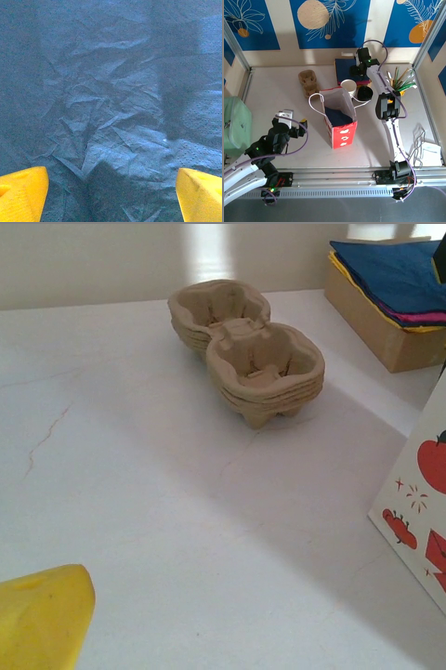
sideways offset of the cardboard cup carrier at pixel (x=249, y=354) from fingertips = Left 2.4cm.
